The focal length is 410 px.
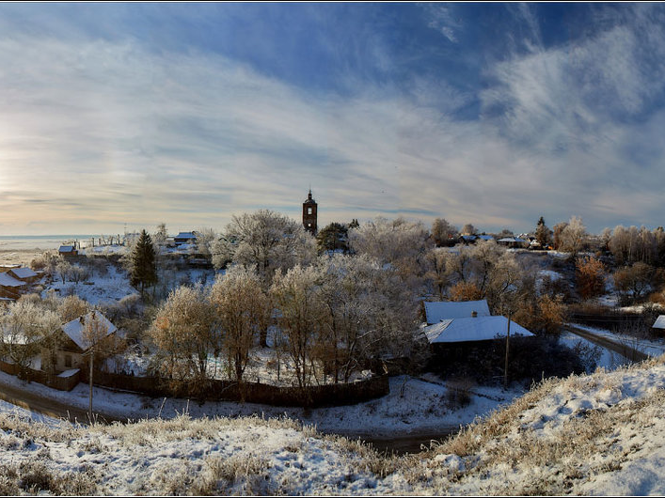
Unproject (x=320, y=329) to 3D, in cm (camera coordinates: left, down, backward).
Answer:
(96, 471, -2433)

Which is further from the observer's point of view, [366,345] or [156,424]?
[366,345]

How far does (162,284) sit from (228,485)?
4536cm

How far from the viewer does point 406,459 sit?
866 centimetres

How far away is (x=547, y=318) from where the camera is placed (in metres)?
35.9

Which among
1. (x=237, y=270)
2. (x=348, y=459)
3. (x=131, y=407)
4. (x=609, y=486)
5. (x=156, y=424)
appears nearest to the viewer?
(x=609, y=486)

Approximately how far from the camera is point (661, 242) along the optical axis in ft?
281

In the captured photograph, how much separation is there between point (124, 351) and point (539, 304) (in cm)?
3312

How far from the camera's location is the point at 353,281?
26.2m

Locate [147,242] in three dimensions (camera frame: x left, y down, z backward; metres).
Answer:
(22.65, -0.67, -46.74)

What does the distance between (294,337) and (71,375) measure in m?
13.7

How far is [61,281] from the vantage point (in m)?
48.8

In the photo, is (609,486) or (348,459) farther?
(348,459)

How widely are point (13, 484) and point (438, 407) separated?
2046cm

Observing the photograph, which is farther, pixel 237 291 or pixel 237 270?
pixel 237 270

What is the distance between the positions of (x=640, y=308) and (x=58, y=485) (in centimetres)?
5753

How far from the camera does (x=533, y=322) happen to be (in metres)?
36.0

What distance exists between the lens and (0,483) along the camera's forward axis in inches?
220

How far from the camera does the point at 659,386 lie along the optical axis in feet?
38.2

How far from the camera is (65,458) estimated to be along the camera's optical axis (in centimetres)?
701

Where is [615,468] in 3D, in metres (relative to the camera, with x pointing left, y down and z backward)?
(-3.90, 3.15, -6.82)

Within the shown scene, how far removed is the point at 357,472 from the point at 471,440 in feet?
9.86

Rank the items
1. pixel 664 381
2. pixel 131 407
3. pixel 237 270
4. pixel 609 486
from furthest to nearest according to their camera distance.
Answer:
pixel 237 270
pixel 131 407
pixel 664 381
pixel 609 486
